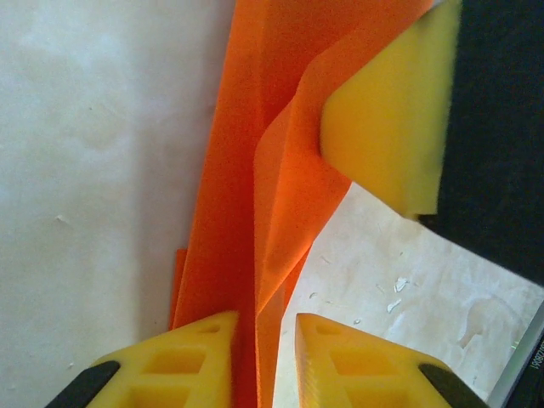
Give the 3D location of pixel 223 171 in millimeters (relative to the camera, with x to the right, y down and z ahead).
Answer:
(-11, -9, 87)

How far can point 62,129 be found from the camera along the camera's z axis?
68mm

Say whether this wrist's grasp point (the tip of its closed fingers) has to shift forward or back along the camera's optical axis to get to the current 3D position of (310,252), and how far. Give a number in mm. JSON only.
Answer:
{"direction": "forward", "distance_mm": 21}

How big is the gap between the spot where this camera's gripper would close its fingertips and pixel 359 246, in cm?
5.5

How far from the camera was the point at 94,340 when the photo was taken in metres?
0.075

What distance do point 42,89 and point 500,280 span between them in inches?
10.88

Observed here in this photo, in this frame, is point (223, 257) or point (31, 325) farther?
point (223, 257)

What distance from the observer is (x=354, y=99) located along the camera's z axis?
6.8 centimetres

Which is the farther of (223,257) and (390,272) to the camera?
(390,272)

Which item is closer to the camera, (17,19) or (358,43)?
(17,19)

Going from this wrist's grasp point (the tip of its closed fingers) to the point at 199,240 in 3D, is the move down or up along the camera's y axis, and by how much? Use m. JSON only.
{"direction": "up", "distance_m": 0.026}

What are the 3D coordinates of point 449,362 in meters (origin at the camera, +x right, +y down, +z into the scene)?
(0.107, 0.091, 0.193)

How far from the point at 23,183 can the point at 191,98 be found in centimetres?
4.1

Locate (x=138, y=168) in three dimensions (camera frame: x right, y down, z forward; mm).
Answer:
(-30, -9, 78)

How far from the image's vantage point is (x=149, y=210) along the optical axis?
80 mm

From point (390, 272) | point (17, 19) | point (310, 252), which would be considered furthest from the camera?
point (390, 272)

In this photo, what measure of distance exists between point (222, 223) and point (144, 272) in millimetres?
23

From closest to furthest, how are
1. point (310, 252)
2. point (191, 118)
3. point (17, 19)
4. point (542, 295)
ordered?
point (17, 19) < point (191, 118) < point (310, 252) < point (542, 295)

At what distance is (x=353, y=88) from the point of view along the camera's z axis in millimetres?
68

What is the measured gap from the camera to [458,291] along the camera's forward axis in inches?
7.51

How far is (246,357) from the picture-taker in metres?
0.089

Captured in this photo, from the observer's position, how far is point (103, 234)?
7.5 centimetres

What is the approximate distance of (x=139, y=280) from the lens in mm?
81

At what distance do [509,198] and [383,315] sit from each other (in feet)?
0.367

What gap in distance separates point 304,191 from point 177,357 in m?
0.051

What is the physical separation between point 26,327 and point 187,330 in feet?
0.106

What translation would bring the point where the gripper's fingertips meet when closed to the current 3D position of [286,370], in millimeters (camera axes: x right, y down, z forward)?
(6, 21, 19)
